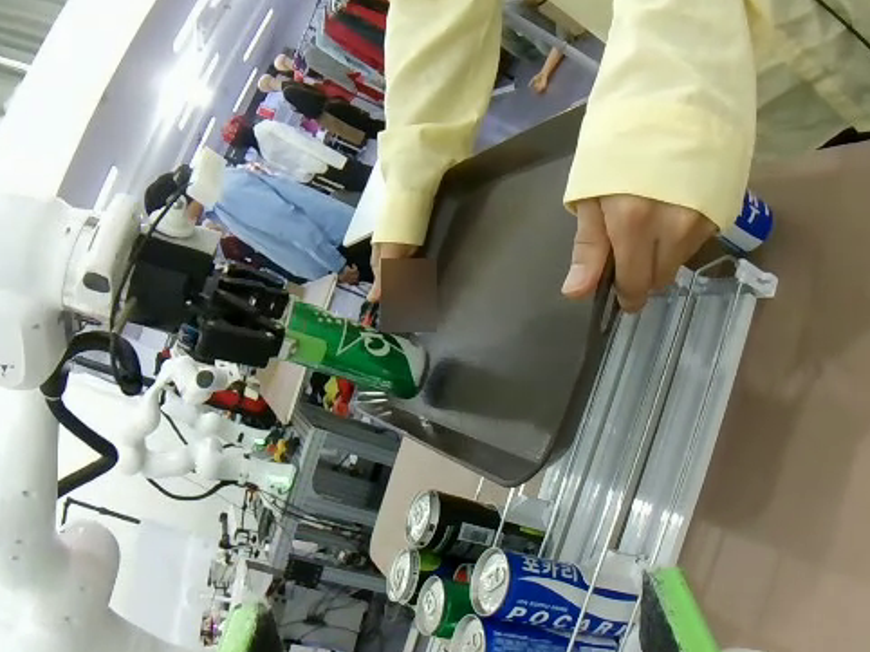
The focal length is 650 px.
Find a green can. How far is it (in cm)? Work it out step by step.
Pixel: (379, 360)
Opposite edges: (345, 378), (363, 328)
Apparent span = √((363 - 345)² + (378 - 328)²) = 53 px
Physical span ≈ 4.5 cm
Distance = focal length · physical span / apparent span = 650 · 4.5 / 53 = 55.2 cm
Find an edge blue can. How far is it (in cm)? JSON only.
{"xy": [518, 589], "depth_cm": 46.1}
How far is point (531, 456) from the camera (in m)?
0.416
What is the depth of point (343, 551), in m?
3.098
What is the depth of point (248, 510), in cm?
281.6
